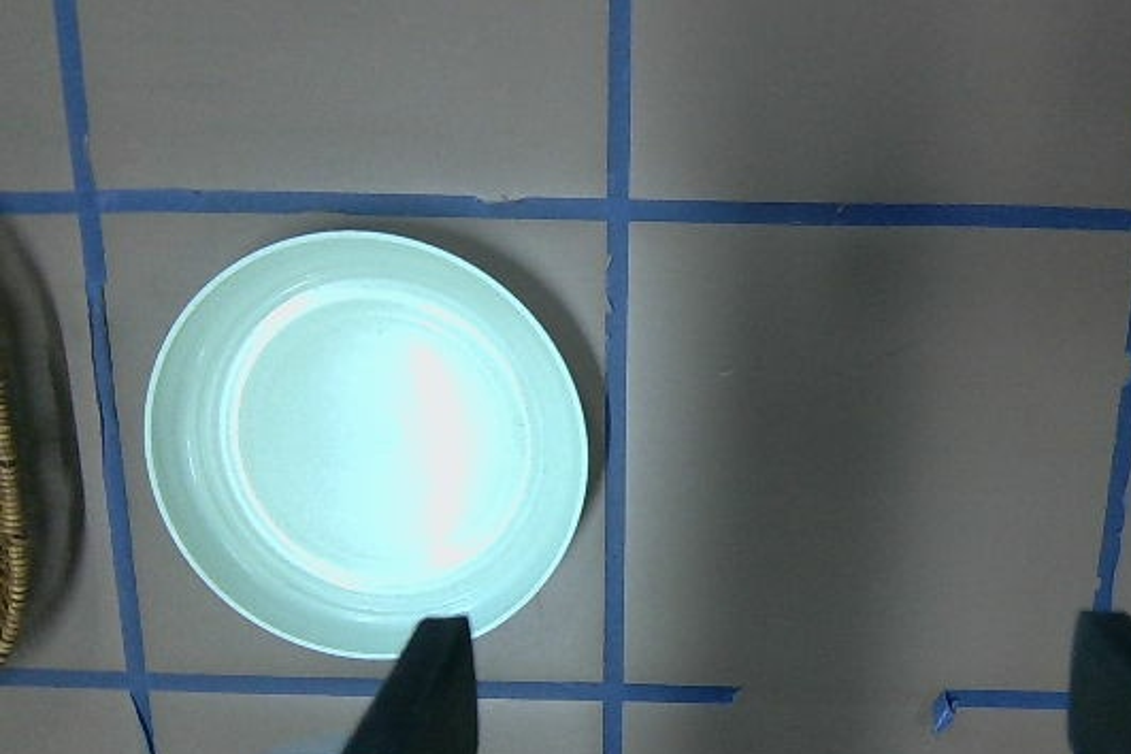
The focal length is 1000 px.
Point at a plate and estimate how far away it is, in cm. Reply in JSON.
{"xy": [367, 433], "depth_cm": 46.3}
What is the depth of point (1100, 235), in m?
0.445
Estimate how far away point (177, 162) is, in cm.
44.0
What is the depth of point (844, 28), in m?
0.426
